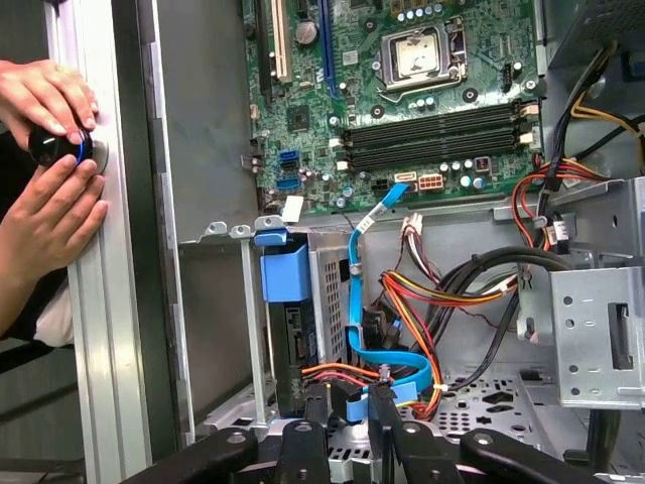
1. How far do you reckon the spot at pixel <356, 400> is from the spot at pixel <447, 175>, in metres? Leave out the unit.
0.230
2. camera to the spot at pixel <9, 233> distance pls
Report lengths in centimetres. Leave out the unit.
44.0
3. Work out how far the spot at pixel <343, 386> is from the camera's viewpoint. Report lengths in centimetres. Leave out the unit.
15.8
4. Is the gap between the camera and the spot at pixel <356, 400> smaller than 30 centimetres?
Yes
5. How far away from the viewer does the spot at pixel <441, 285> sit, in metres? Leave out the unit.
0.302
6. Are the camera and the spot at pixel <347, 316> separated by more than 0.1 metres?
Yes
